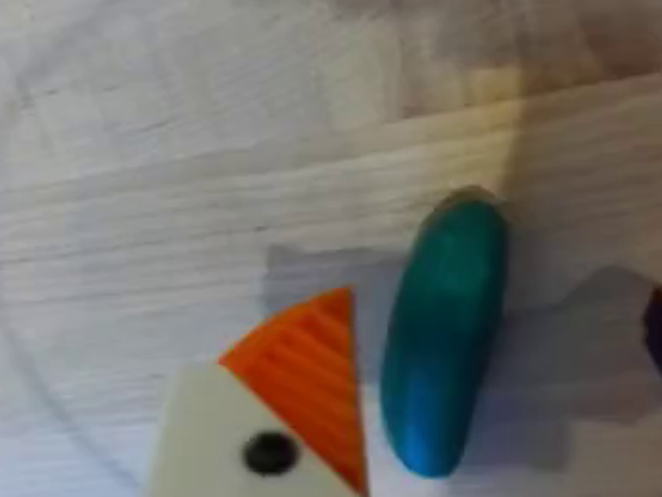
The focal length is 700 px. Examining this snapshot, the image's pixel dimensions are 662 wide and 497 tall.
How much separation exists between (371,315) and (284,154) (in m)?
0.060

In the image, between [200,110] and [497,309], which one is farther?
[200,110]

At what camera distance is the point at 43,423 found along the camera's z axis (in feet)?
0.873

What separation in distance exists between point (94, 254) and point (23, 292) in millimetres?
33

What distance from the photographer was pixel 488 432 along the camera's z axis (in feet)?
0.774

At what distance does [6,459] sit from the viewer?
27.4 centimetres

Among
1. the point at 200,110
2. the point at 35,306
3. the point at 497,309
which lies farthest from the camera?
the point at 35,306

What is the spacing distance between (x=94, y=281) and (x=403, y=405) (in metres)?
0.118

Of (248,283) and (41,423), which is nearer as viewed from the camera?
(248,283)

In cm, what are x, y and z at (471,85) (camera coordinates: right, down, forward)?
(4.1, -4.8, 20.8)

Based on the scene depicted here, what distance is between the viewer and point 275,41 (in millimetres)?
215

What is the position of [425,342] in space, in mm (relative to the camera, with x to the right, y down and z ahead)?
(27, 27, 196)

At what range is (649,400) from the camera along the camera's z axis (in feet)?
0.733

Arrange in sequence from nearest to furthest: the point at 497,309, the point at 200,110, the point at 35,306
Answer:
1. the point at 497,309
2. the point at 200,110
3. the point at 35,306

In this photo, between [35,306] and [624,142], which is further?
[35,306]

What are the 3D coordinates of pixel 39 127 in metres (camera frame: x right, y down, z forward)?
(-0.096, -0.040, 0.235)

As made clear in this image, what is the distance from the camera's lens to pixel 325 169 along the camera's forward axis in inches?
8.74

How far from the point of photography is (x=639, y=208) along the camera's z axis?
209mm

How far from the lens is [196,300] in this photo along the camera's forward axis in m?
0.241

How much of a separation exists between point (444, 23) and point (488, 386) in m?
0.116

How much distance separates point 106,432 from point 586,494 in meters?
0.176

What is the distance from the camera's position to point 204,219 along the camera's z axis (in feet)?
0.765
